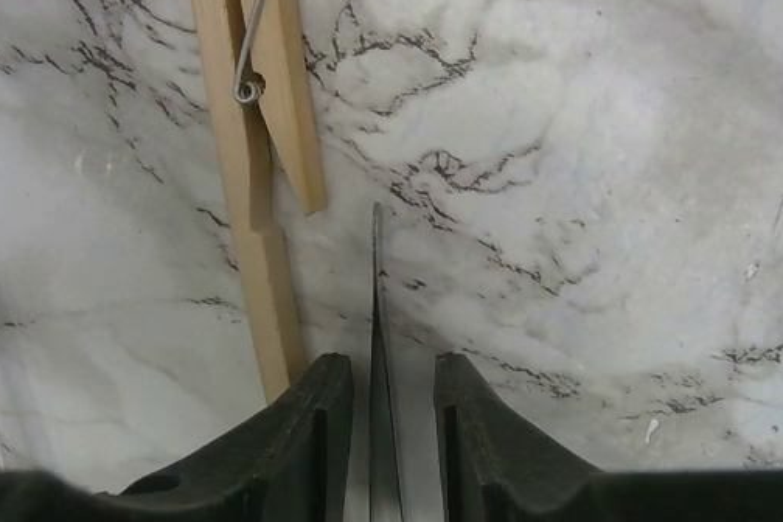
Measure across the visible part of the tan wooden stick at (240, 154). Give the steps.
Real span: about 1.0 cm
Opposite edges: (219, 158), (267, 150)
Apparent span = sqrt((267 - 219)^2 + (158 - 150)^2) = 49 px
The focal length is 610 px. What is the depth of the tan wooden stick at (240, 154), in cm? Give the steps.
Depth = focal length * real span / apparent span = 610 * 1.0 / 49 = 12.4 cm
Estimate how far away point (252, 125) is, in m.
0.131
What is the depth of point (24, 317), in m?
0.153
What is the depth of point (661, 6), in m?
0.129
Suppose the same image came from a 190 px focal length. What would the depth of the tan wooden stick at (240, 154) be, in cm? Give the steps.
Depth = focal length * real span / apparent span = 190 * 1.0 / 49 = 3.9 cm
